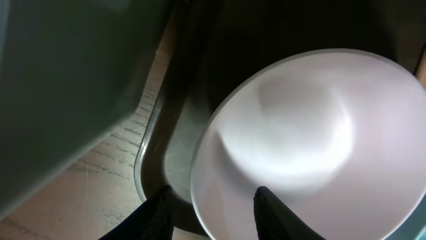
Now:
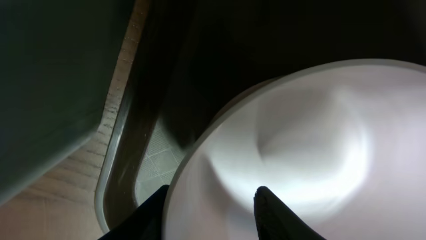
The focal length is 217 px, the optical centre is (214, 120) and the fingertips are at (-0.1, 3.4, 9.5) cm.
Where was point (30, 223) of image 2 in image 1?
[75, 191]
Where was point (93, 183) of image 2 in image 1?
[129, 158]
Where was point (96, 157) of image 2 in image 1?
[133, 134]
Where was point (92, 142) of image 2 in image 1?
[130, 122]
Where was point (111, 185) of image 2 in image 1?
[146, 159]
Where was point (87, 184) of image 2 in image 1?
[124, 158]
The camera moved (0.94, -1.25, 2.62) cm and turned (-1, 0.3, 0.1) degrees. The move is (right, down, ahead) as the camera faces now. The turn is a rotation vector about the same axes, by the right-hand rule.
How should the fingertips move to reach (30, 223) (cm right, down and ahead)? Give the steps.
Same point in image 1: (75, 191)
Lens distortion: small
With the camera's turn undone = (75, 191) rotated by (1, -0.3, -0.1) degrees = (74, 187)
Disparity in x = 74 - 30 = 44 px
Pixels from centre = 74 - 214 = -140 px
Depth = (focal length · move right - pixels from centre · move ahead) / disparity = (217 · 0.94 - (-140) · 2.62) / 44 = (203.98 - (-366.8)) / 44 = 570.78 / 44 = 13.0 cm
Right of the camera ≈ -11.2 cm
Down from the camera ≈ 6.3 cm
From the fingertips = (right, down, depth) - fingertips = (-11.2, 6.3, 13.0) - (-0.1, 3.4, 9.5) = (-11.1, 2.9, 3.5) cm
Between the fingers? no
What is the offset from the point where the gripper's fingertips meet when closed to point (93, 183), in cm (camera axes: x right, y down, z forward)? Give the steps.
Same point in image 1: (129, 158)
Lens distortion: small
With the camera's turn undone = (129, 158) rotated by (1, -0.3, -0.1) degrees = (128, 154)
Disparity in x = 128 - 93 = 35 px
Pixels from centre = 128 - 214 = -86 px
Depth = (focal length · move right - pixels from centre · move ahead) / disparity = (217 · 0.94 - (-86) · 2.62) / 35 = (203.98 - (-225.32)) / 35 = 429.3 / 35 = 12.3 cm
Right of the camera = (x - centre x) · depth / focal length = (93 - 214) · 12.3 / 217 = -6.9 cm
Down from the camera = (y - centre y) · depth / focal length = (183 - 120) · 12.3 / 217 = 3.6 cm
From the fingertips = (right, down, depth) - fingertips = (-6.9, 3.6, 12.3) - (-0.1, 3.4, 9.5) = (-6.8, 0.2, 2.8) cm
Between the fingers? no
